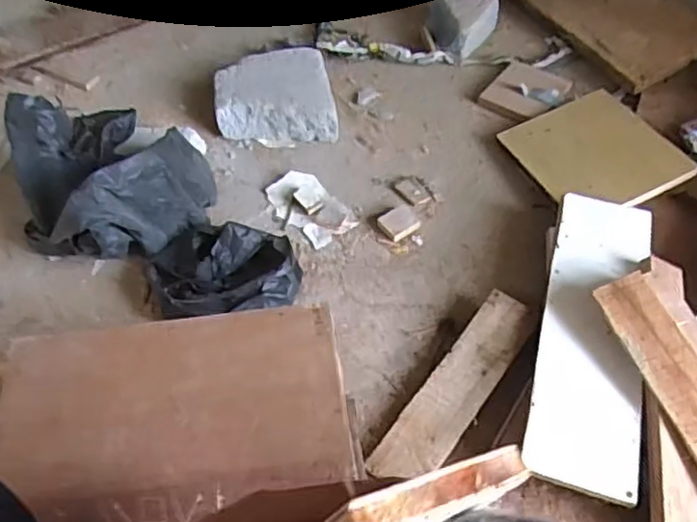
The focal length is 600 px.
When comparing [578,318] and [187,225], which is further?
[187,225]

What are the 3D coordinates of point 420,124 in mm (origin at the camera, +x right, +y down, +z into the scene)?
(123, -235, 1042)

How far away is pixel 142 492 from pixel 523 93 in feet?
2.892

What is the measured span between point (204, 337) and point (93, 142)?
446 mm

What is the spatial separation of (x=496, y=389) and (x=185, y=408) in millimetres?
388

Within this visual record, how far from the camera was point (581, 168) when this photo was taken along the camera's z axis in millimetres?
933

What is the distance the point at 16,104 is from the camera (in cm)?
71.9

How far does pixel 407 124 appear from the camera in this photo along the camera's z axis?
3.421ft

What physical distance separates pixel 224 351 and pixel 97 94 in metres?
0.794

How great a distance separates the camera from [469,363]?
29.94 inches

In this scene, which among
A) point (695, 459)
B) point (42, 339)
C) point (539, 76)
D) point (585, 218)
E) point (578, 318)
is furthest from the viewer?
point (539, 76)

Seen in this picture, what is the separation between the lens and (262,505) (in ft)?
1.060

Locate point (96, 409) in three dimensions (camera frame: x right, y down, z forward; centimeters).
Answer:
(-23.0, 13.6, 53.6)

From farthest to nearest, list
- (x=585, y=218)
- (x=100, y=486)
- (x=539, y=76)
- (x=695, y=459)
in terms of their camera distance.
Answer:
(x=539, y=76) > (x=585, y=218) > (x=695, y=459) > (x=100, y=486)

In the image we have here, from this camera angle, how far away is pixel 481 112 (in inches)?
41.44

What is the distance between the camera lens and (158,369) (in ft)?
1.830

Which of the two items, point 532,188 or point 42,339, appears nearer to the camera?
point 42,339

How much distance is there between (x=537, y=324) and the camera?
0.785m

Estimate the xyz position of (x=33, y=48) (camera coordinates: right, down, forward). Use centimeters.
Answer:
(-60.1, -40.5, 111.0)

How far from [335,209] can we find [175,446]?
1.648 feet

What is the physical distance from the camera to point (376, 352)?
31.72 inches

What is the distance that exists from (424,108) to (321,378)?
0.652 metres

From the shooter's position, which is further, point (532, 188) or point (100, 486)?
point (532, 188)
